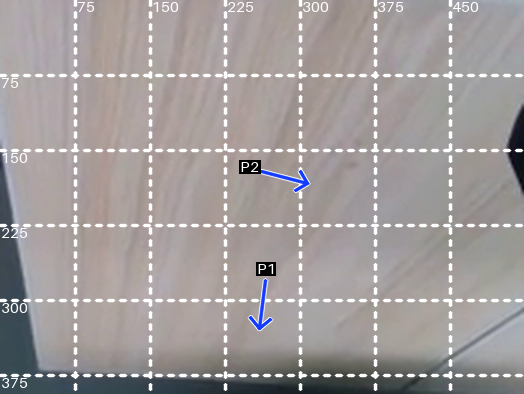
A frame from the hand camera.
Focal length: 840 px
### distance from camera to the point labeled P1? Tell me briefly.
Roughly 759 mm from the viewpoint.

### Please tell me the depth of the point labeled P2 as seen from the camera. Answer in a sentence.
Its depth is about 505 mm.

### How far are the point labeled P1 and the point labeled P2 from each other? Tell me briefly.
approx 285 mm

